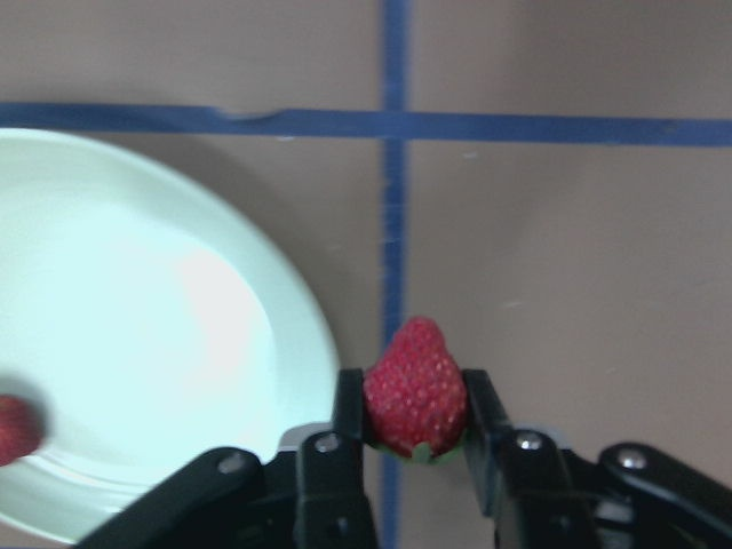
Pick the nearer of the spot at pixel (249,464) and the spot at pixel (590,100). the spot at pixel (249,464)
Which of the two, the spot at pixel (566,337) or the spot at pixel (539,118), is further from the camera? the spot at pixel (566,337)
How far do you reckon the spot at pixel (446,65) is from the spot at pixel (381,167)? 4.2 cm
The spot at pixel (249,464) is how far from the spot at pixel (590,100)? 16.6 cm
